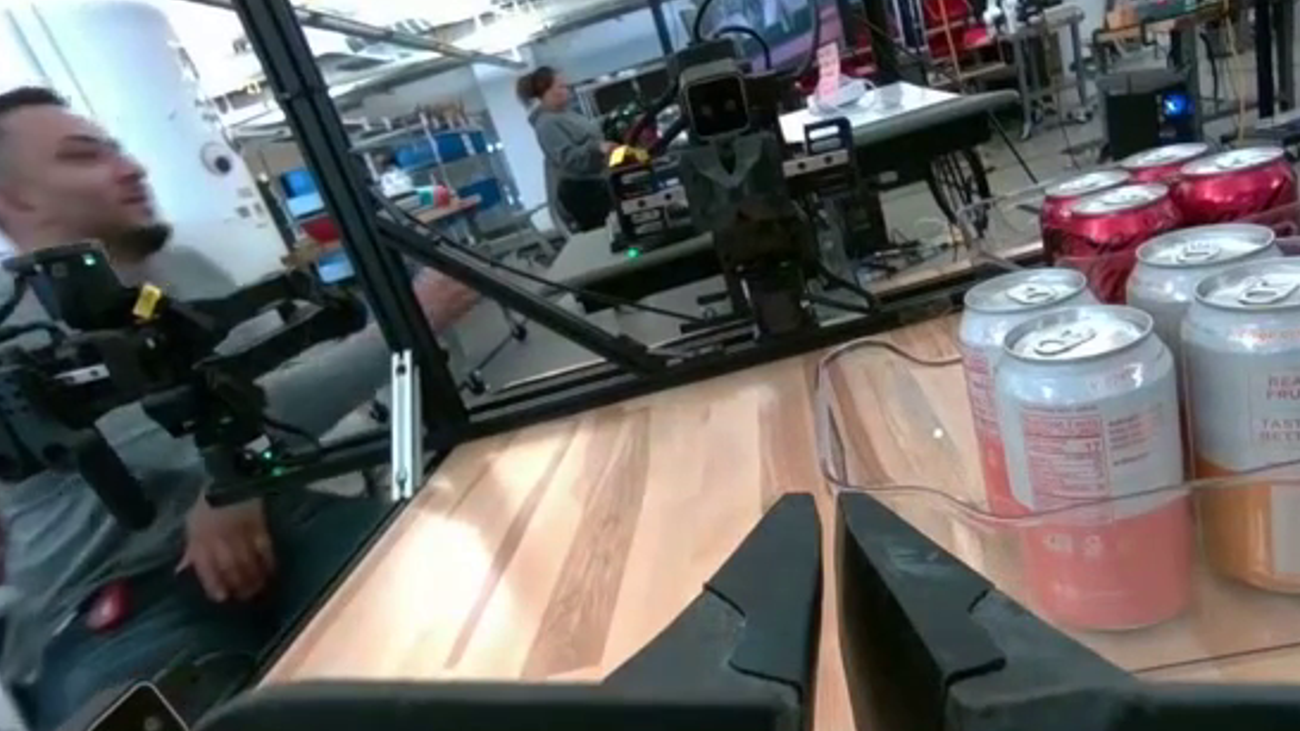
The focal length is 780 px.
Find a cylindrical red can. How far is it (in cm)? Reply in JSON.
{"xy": [1239, 184], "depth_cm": 45.3}
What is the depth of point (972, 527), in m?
0.42
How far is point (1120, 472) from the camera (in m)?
0.28
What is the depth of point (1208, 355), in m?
0.28
